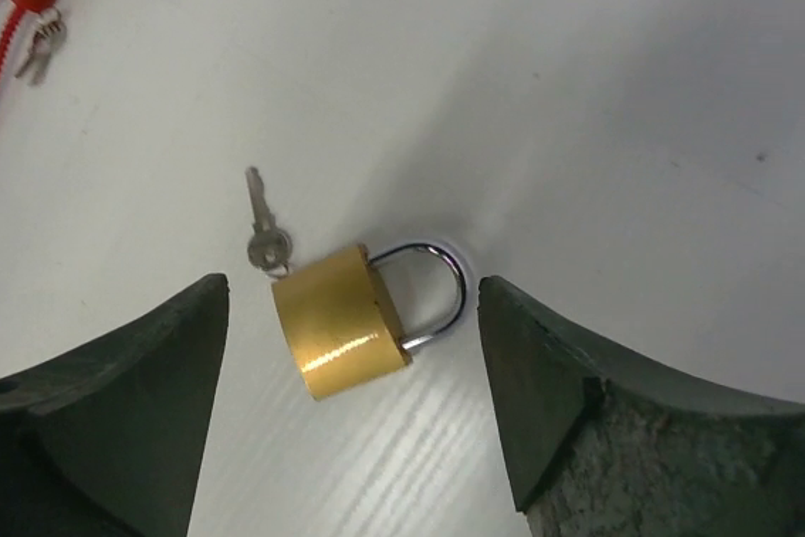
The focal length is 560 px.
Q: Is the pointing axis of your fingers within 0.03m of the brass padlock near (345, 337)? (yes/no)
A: no
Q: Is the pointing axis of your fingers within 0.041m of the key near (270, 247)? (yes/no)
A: no
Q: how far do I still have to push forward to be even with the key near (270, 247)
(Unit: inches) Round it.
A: 2in
